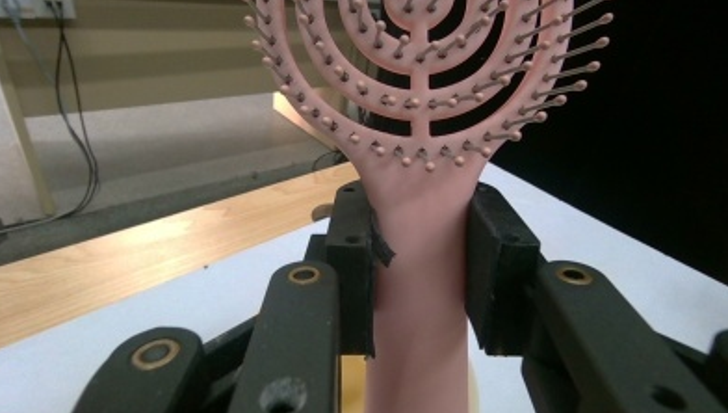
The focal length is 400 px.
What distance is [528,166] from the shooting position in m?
1.200

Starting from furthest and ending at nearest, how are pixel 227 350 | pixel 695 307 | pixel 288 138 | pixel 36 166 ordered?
pixel 288 138
pixel 36 166
pixel 695 307
pixel 227 350

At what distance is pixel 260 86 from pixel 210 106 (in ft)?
2.706

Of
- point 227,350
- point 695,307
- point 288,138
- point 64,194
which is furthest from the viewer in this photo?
point 288,138

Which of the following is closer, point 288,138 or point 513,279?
point 513,279

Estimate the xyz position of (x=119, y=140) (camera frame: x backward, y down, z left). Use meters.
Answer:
(-1.833, -0.297, 1.099)

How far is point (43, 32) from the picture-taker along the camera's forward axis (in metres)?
1.095

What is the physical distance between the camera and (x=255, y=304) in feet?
0.977

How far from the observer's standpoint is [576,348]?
0.191 feet

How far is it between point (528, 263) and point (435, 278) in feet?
0.077

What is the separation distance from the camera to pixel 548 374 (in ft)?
0.237

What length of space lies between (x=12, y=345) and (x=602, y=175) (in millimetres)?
1126

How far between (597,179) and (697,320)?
2.470ft

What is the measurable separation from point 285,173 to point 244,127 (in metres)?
0.501

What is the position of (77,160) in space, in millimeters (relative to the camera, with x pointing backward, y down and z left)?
(-1644, -184, 1158)

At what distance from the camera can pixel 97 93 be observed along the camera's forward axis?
4.116 ft

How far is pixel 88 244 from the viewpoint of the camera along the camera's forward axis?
13.65 inches

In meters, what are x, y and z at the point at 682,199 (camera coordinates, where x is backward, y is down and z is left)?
(-0.866, -0.014, -0.703)

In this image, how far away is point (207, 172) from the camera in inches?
67.87

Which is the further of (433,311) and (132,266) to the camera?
(132,266)

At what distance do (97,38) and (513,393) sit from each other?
1410 millimetres

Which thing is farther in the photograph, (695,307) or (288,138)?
(288,138)

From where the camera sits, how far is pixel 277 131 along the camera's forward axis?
214.5 cm
